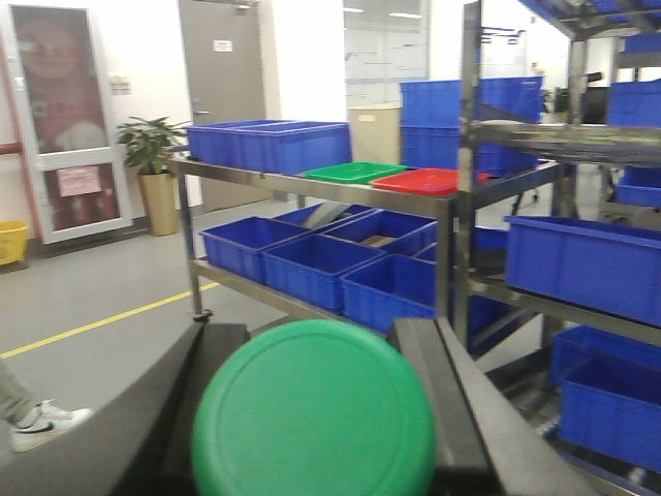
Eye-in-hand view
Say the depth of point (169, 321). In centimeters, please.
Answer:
It's 276.2 cm away.
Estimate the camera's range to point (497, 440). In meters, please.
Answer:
The camera is 0.075 m from point (497, 440).
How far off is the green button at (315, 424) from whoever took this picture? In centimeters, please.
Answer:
Somewhere near 7.0 cm.
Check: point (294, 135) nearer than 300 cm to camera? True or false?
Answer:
True
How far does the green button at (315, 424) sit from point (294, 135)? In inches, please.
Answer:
Just about 75.5 in.
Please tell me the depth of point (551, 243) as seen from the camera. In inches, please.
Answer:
46.1 in.
